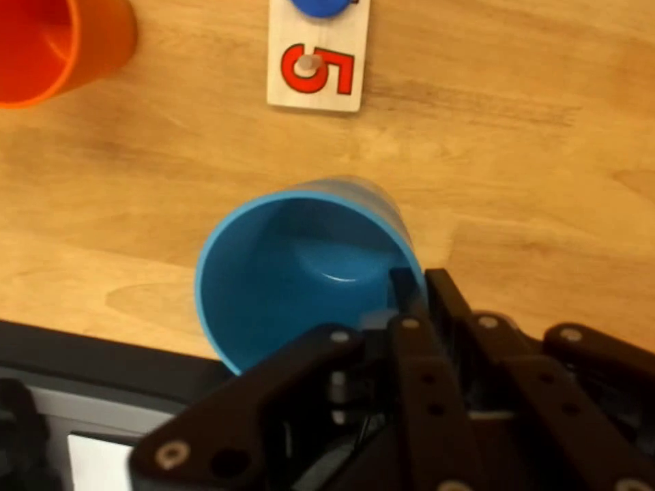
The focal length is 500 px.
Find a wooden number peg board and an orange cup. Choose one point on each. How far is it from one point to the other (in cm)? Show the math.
Wooden number peg board: pixel (316, 46), depth: about 28.3 cm
Orange cup: pixel (16, 50), depth: about 27.6 cm
Offset in the image plane: about 16.5 cm
Depth offset = 28.3 - 27.6 = 0.7 cm
Straight-line distance = sqrt(offset in the image plane^2 + depth offset^2) = sqrt(16.5^2 + 0.7^2) = 16.5 cm
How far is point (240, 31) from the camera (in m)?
0.293
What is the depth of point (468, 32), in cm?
28.5
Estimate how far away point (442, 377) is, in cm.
9.7
